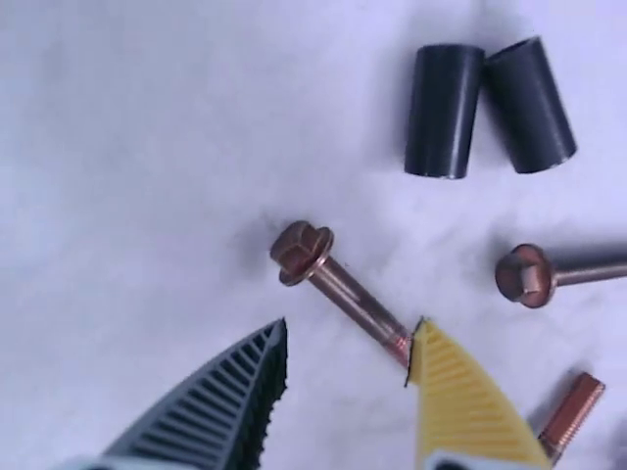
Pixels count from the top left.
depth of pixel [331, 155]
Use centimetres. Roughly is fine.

It's about 13 centimetres away.

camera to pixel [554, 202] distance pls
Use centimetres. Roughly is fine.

15 centimetres from the camera.

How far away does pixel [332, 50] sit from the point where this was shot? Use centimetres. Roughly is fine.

12 centimetres, roughly.

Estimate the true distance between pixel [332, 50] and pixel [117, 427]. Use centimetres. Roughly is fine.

Best guess: 14 centimetres.

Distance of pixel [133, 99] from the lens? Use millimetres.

I'd estimate 120 millimetres.

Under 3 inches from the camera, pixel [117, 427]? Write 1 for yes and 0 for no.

0

